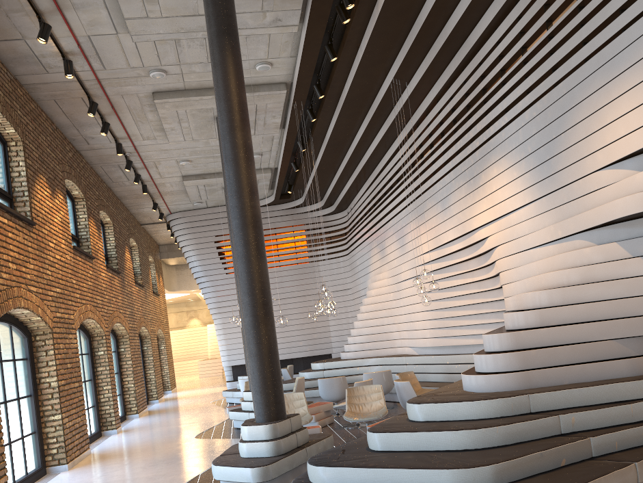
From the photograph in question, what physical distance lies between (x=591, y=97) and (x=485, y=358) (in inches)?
107

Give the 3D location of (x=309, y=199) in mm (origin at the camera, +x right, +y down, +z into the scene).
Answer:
(-382, -1284, 19000)

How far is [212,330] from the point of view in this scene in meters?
34.5

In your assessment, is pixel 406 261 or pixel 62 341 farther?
pixel 406 261

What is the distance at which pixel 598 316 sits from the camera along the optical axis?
559 cm

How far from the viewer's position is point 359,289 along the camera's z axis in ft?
57.8

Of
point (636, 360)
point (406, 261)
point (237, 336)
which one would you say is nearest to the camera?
point (636, 360)

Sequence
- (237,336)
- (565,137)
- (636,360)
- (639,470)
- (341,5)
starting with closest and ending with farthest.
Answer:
(639,470) → (636,360) → (565,137) → (341,5) → (237,336)

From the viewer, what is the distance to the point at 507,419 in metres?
4.98

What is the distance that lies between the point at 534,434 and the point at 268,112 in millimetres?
8756

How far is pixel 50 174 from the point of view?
10784 mm

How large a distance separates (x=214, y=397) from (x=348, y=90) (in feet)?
38.4

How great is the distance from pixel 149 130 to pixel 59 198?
2.44 meters

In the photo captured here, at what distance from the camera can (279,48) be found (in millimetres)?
9862

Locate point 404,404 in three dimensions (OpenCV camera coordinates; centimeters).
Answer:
(127, 250, 904)

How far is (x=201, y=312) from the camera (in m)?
39.9

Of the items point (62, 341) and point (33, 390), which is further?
point (62, 341)

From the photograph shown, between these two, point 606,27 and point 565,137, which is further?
point 565,137

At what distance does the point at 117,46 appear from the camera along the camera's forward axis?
9106 millimetres

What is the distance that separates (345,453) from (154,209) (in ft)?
45.5

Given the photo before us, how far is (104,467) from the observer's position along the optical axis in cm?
900

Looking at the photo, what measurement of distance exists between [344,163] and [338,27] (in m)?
5.78

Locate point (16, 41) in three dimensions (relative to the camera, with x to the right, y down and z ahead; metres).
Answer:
(-4.18, -2.72, 8.61)
